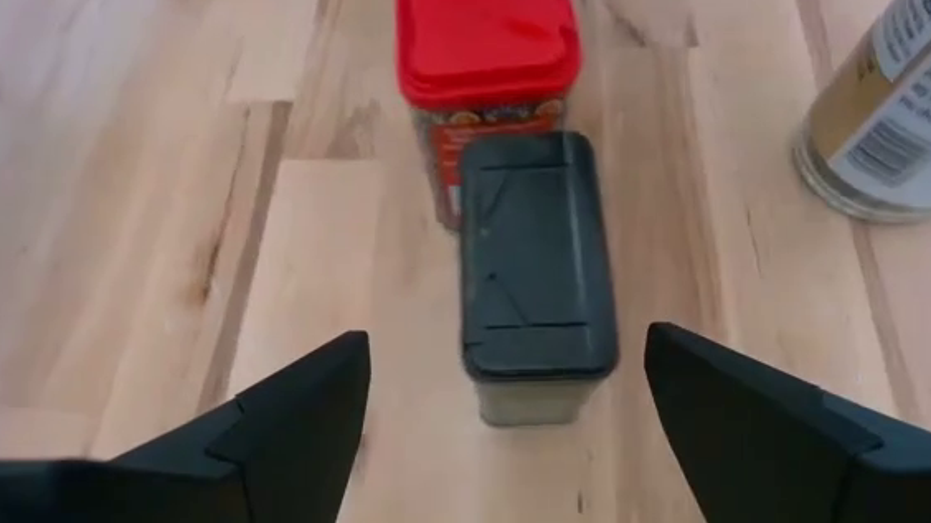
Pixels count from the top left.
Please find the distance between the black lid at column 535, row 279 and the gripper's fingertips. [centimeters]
about 1.6 centimeters
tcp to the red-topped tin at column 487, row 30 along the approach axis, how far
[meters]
about 0.052 meters
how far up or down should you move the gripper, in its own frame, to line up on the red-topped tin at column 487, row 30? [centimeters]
up by 6.4 centimeters
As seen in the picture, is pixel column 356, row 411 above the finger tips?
no
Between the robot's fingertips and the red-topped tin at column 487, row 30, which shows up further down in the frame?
the robot's fingertips
